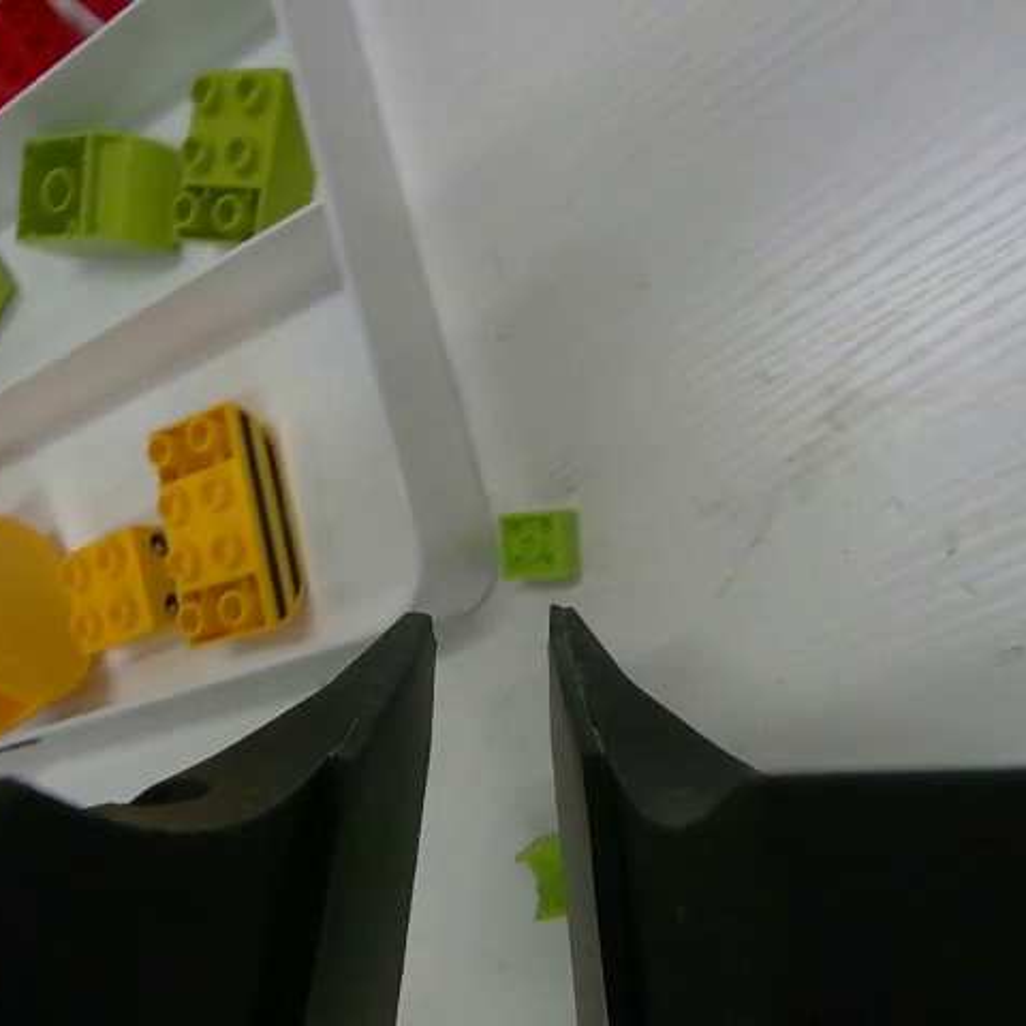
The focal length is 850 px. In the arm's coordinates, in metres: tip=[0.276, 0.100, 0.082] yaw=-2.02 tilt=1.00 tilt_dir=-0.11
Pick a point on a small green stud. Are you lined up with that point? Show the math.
Small green stud: at (539, 541)
Where the gripper would land if lowered straight down: (615, 608)
Error right in the image ≈ -0.014 m
Error up in the image ≈ 0.017 m
Image right, in the arm's axes = (cos(yaw), sin(yaw)) = (cos(-2.02), sin(-2.02)) = (-0.434, -0.901)
Image up, in the arm's axes = (-sin(yaw), cos(yaw)) = (0.901, -0.434)
Move = error right · image right + error up · image up = -0.014 · (-0.434, -0.901) + 0.017 · (0.901, -0.434) = (0.021, 0.005) m
Goal = tip + move = (0.276, 0.100) + (0.021, 0.005) = (0.297, 0.105) m
Distance to move = √(0.021² + 0.005²) = 0.022 m
Lined up (within 0.02 m)? 0.022 ≥ 0.02, so no
